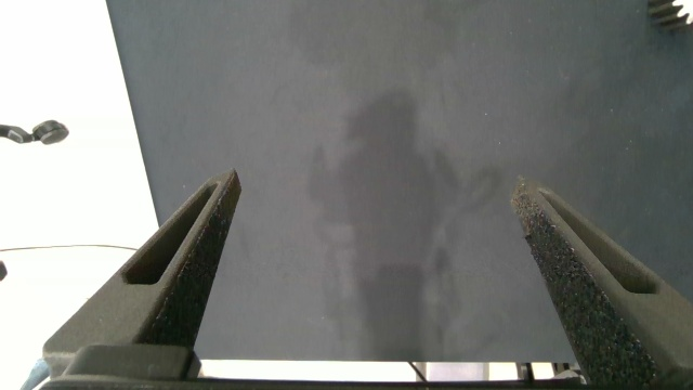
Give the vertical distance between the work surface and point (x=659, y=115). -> Roughly 0 millimeters
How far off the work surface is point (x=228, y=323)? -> Roughly 0 millimeters
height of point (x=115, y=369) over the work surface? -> Roughly 272 millimeters
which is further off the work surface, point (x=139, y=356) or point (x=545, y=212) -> Point (x=139, y=356)
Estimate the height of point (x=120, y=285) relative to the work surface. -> Roughly 254 millimeters
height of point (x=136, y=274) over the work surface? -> Roughly 249 millimeters
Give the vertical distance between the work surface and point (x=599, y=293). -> Roughly 241 millimeters
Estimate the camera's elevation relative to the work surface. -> Roughly 316 millimeters
